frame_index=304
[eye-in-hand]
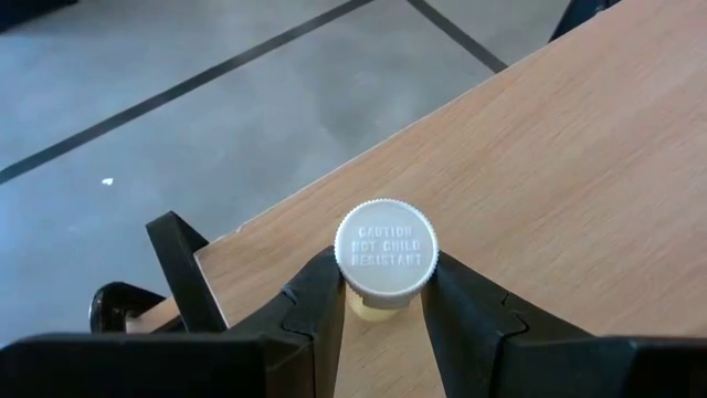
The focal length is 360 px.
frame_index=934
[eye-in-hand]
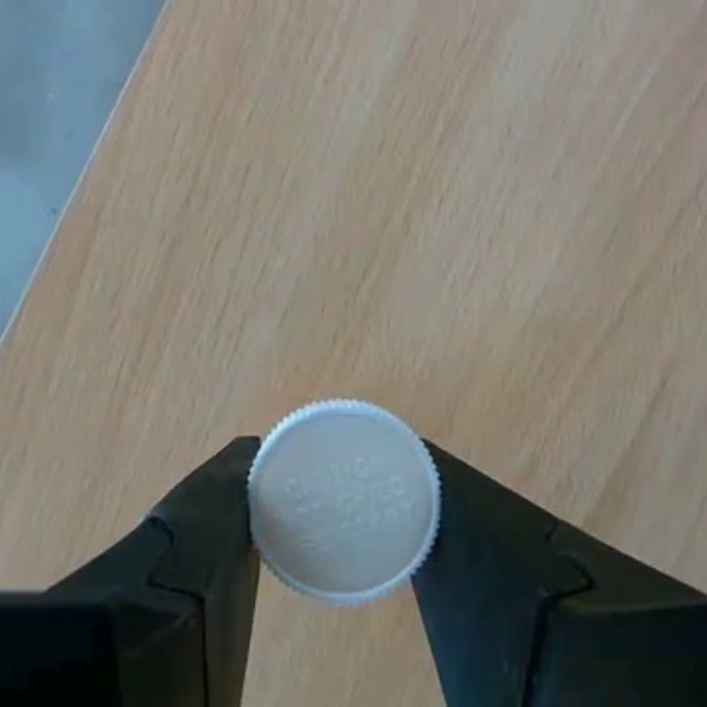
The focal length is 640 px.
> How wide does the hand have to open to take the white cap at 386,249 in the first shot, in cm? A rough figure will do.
3
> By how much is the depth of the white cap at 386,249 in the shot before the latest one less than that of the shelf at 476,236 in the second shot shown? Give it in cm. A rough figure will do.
5
